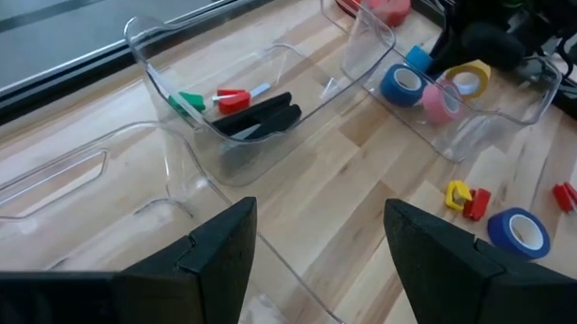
Q: Where along the depth axis is the surface at 374,174, counting from the camera?
A: approx. 38.2 centimeters
Q: Tell me how far it is between the surface at 438,139 and the surface at 63,33.
A: approx. 181.2 centimeters
Q: How far away does the surface at 56,219 sit from the point where this was shot?
A: approx. 27.9 centimeters
